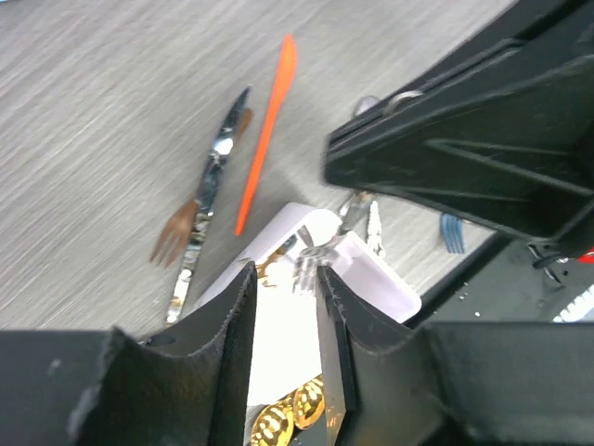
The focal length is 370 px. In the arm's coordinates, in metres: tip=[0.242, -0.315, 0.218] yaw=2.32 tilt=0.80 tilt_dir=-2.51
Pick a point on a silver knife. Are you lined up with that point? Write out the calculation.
Silver knife: at (211, 178)
Going straight down, the gripper lands at: (266, 228)
Offset right in the picture ~ -0.049 m
Offset up in the picture ~ 0.044 m
Picture right, in the arm's axes = (cos(yaw), sin(yaw)) = (cos(2.32), sin(2.32)) = (-0.681, 0.732)
Picture up, in the arm's axes = (-sin(yaw), cos(yaw)) = (-0.732, -0.681)
Move = offset right * picture right + offset up * picture up = -0.049 * (-0.681, 0.732) + 0.044 * (-0.732, -0.681) = (0.001, -0.066) m
New position = tip + move = (0.242, -0.315) + (0.001, -0.066) = (0.243, -0.381) m
Length of the move = sqrt(0.001**2 + (-0.066)**2) = 0.066 m
Lined up (within 0.02 m)? 0.066 >= 0.02, so no
